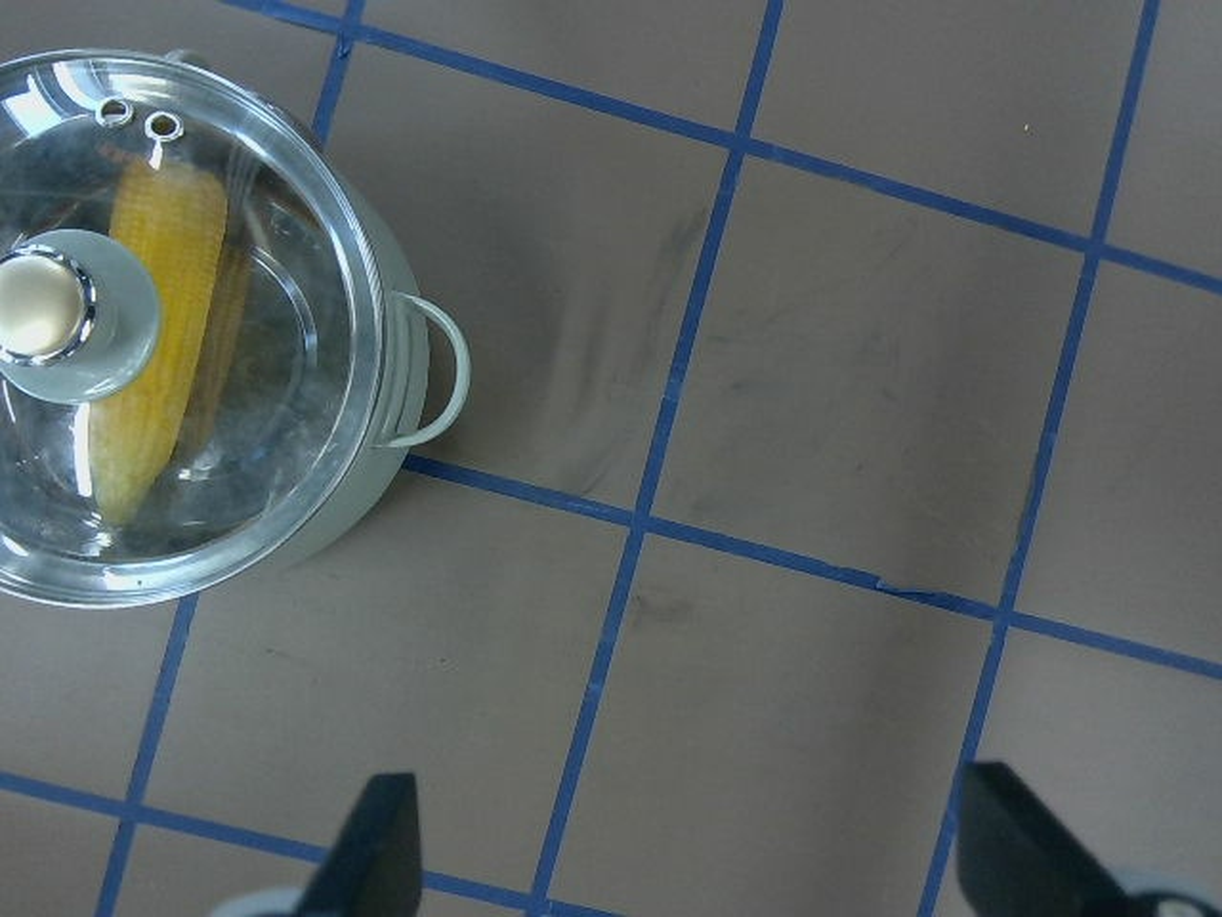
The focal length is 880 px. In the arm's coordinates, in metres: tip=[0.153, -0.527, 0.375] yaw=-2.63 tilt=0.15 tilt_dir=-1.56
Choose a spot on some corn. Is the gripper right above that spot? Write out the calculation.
Corn: pixel (167, 218)
Going straight down, the gripper lands at: (594, 579)
Error right in the picture ~ -0.206 m
Error up in the picture ~ 0.187 m
Picture right, in the arm's axes = (cos(yaw), sin(yaw)) = (cos(-2.63), sin(-2.63)) = (-0.872, -0.490)
Picture up, in the arm's axes = (-sin(yaw), cos(yaw)) = (0.490, -0.872)
Move = error right * picture right + error up * picture up = -0.206 * (-0.872, -0.490) + 0.187 * (0.490, -0.872) = (0.271, -0.062) m
Target = tip + move = (0.153, -0.527) + (0.271, -0.062) = (0.424, -0.589) m
Length of the move = sqrt(0.271**2 + (-0.062)**2) = 0.278 m
Lined up (within 0.02 m)? 0.278 >= 0.02, so no
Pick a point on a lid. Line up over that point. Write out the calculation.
Lid: pixel (193, 297)
Going straight down, the gripper lands at: (594, 579)
Error right in the picture ~ -0.196 m
Error up in the picture ~ 0.150 m
Picture right, in the arm's axes = (cos(yaw), sin(yaw)) = (cos(-2.63), sin(-2.63)) = (-0.872, -0.490)
Picture up, in the arm's axes = (-sin(yaw), cos(yaw)) = (0.490, -0.872)
Move = error right * picture right + error up * picture up = -0.196 * (-0.872, -0.490) + 0.150 * (0.490, -0.872) = (0.244, -0.035) m
Target = tip + move = (0.153, -0.527) + (0.244, -0.035) = (0.397, -0.562) m
Length of the move = sqrt(0.244**2 + (-0.035)**2) = 0.246 m
Lined up already (within 0.02 m)? 0.246 >= 0.02, so no
